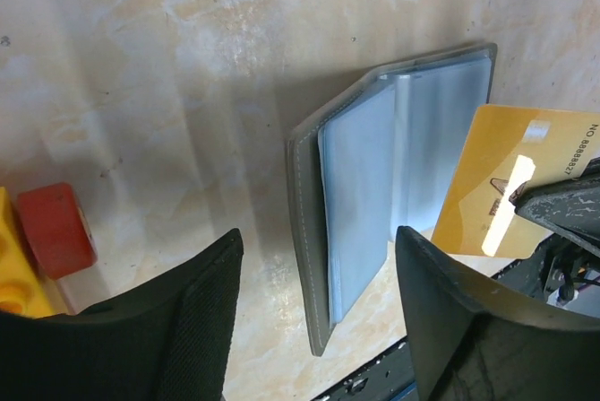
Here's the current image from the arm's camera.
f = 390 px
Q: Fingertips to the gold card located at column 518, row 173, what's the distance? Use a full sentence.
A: The distance from the fingertips to the gold card located at column 518, row 173 is 8.9 cm.
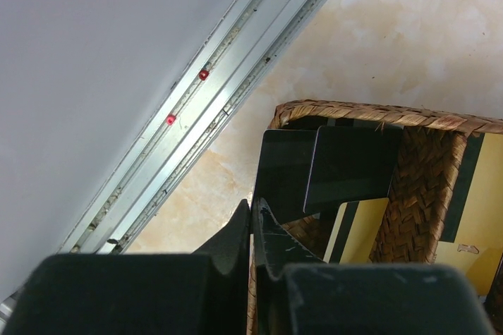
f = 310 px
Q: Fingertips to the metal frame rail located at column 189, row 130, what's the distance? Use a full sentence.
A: The distance from the fingertips to the metal frame rail located at column 189, row 130 is 15.7 cm.
